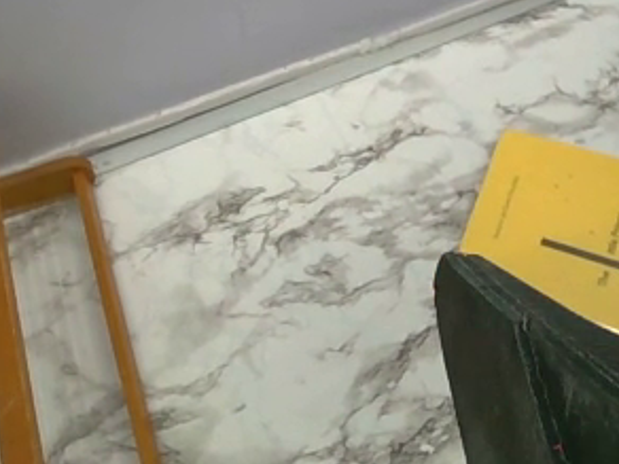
straight-line distance the surface at (310, 111) to the surface at (24, 424): 37.7 cm.
spatial distance the surface at (130, 147) to the surface at (174, 15): 12.6 cm.
closer one (the surface at (310, 111), the surface at (24, 424)): The surface at (24, 424).
